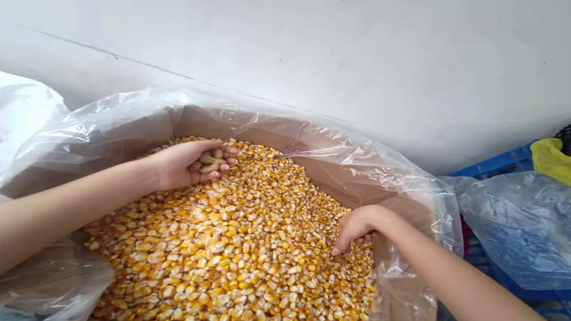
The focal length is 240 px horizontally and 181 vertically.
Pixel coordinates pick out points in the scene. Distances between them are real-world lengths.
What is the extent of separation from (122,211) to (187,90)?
0.769 feet

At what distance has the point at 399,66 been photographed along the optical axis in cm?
47.7

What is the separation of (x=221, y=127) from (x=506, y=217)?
0.466 metres

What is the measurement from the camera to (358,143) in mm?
384

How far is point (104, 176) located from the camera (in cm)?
21.3

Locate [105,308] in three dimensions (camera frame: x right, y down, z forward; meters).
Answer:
(-0.172, 0.188, 0.217)

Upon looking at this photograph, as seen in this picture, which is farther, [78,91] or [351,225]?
[78,91]

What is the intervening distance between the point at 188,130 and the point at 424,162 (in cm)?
46.8

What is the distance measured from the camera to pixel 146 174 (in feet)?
0.772

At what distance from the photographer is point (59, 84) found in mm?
371

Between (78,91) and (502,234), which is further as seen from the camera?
(78,91)

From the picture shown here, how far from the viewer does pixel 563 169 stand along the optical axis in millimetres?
312

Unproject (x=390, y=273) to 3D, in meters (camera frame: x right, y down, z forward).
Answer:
(0.144, 0.206, 0.307)

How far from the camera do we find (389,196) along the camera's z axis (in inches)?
17.26

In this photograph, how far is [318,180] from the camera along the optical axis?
1.558ft

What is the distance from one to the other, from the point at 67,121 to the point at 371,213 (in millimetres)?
368

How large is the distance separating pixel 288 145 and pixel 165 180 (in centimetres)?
23.1

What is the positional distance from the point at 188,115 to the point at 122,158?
10.2 cm

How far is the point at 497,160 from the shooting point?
42.4 centimetres

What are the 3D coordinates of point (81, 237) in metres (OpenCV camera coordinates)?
(-0.215, 0.109, 0.245)
